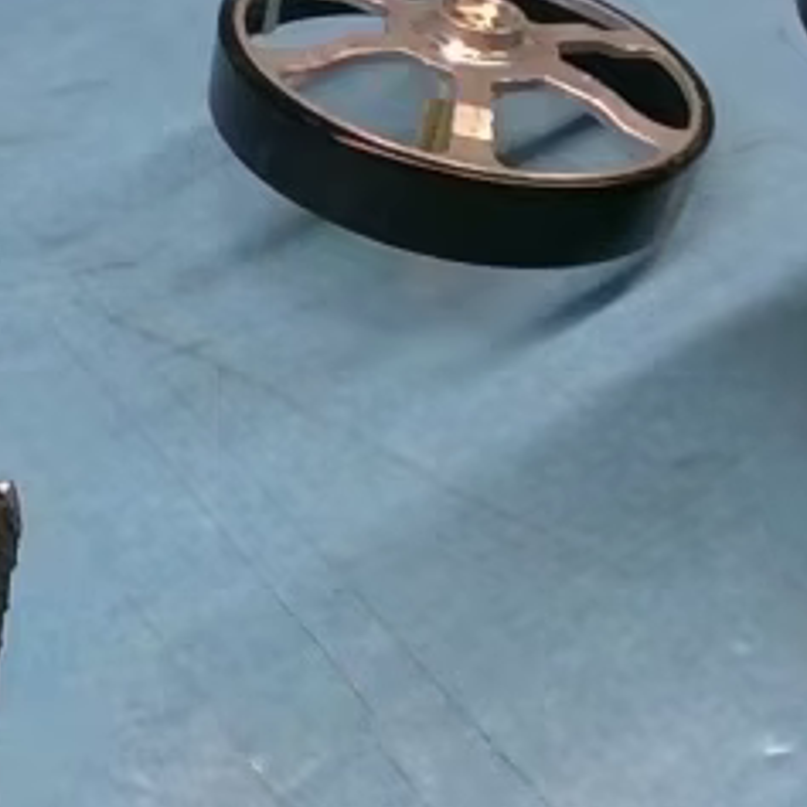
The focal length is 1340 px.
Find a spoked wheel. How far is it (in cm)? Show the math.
Position in the image: (519, 76)
Edges: (220, 39), (685, 171)
Size in pixels = sqrt((685 - 220)^2 + (171 - 39)^2) = 483 px
True size: about 7.3 cm
Depth = focal length * true size / size in pixels = 1340 * 7.3 / 483 = 20.3 cm
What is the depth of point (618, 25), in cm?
23.5
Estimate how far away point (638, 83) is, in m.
0.23
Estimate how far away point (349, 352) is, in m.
0.20
